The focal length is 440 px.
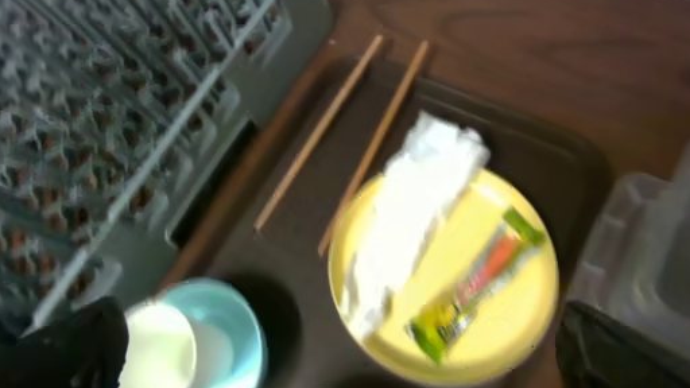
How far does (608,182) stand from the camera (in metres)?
0.38

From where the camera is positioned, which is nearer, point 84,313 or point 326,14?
point 84,313

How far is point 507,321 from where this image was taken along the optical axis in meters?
0.36

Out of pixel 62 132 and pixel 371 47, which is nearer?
pixel 371 47

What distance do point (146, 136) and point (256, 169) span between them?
137 millimetres

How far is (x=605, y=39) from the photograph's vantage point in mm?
432

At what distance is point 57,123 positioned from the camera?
507 mm

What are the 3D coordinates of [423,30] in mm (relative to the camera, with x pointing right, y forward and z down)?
(87, 477, -181)

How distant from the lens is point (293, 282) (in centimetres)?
40.4

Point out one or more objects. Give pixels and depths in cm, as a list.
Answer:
- plate (502,329): 35.5 cm
- white cup (158,349): 31.9 cm

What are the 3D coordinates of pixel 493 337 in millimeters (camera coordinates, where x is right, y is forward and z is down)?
(118, 354, 114)

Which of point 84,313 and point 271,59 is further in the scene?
point 271,59

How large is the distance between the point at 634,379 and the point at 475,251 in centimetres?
31.8

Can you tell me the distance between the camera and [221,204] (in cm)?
44.5

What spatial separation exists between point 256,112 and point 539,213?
0.943ft

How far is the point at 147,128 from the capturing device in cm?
48.2

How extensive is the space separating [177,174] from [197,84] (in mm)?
139

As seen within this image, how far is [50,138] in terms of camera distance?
1.654ft
